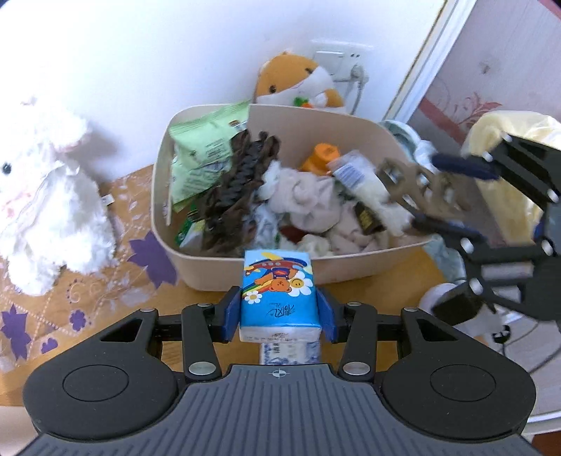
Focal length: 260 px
**How wide must the gripper open to fit around the blue cartoon-printed tissue pack at (279,307)? No need to be exact. Say it as you would aloud.**
four centimetres

**Give me the range from the camera to the storage bin at (298,128). No need to be exact. Say it as you would aloud.**
thirty-three centimetres

**distance from camera to the blue cartoon-printed tissue pack at (279,307)? No need to be exact. Say it as you would aloud.**
thirteen centimetres

